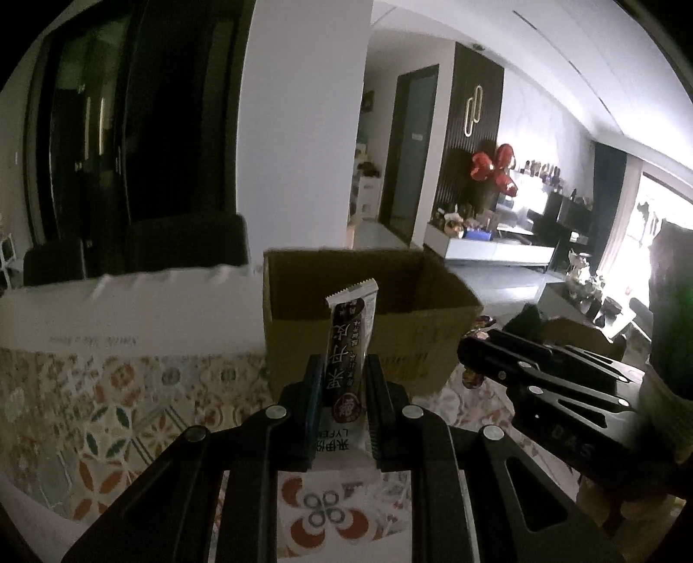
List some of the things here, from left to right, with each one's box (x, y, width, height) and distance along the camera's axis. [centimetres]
black chair: [126, 213, 122, 60], 59.3 cm
brown cardboard box: [263, 249, 219, 150], 34.6 cm
grey door: [382, 66, 56, 176], 242.4 cm
red balloon: [470, 152, 25, 29], 208.2 cm
red balloon: [495, 144, 19, 25], 208.9 cm
red balloon: [495, 172, 23, 25], 201.9 cm

